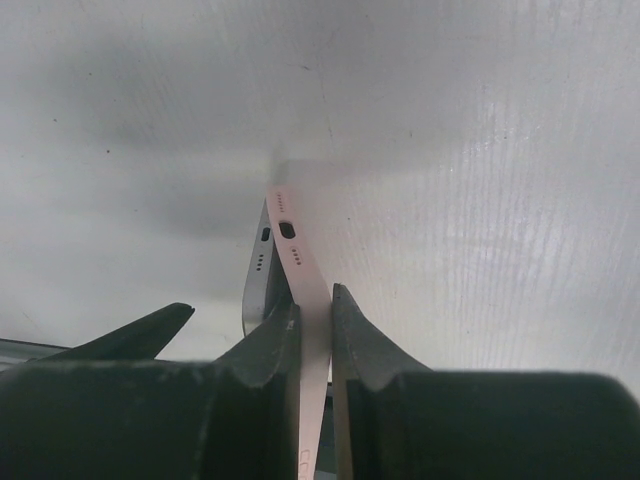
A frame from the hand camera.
What's the camera depth reading for the point at <489, 314>, in centimetres? Return JSON.
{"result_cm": 20.8}
Please verify whether the lens is less than 14cm from the point at <88, 320>. Return JSON.
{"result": false}
How far away does the point at <315, 357> sit from the point where this was shot, in centimetres? Return JSON.
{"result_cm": 12.1}
Estimate the camera's range to the point at <201, 264>. (Unit: centimetres) Return JSON.
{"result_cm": 24.6}
Not the pixel distance, the real one: how far is the point at <315, 357> from the point at <201, 264>, in centimetres? Return JSON.
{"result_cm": 14.6}
Which of these two is further from the camera: the point at <146, 79>, the point at <74, 255>? Return JSON.
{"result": "point at <74, 255>"}
Say how far the point at <489, 314> is from the point at <88, 320>. (Unit: centimetres) Return JSON.
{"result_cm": 32.4}
i need the depth for the point at <164, 291>
(Unit: centimetres) Return JSON.
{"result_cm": 27.6}
